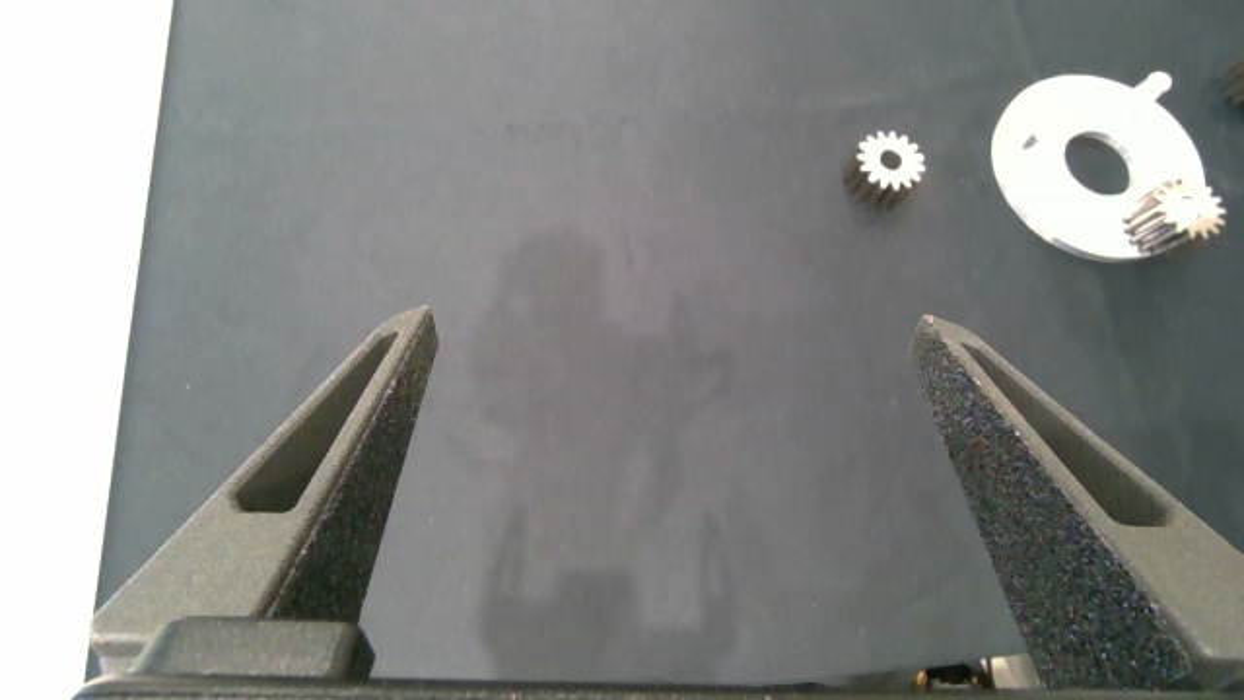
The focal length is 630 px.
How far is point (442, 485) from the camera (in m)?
0.35
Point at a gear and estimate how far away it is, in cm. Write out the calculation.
Position in the image: (887, 164)
Opposite edges: (865, 201), (905, 137)
Apparent size = √((905 - 865)² + (201 - 137)²) = 75 px
Real size ≈ 4.6 cm
Depth = focal length × real size / apparent size = 630 × 4.6 / 75 = 38.6 cm
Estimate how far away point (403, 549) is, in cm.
33.5
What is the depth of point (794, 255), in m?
0.40
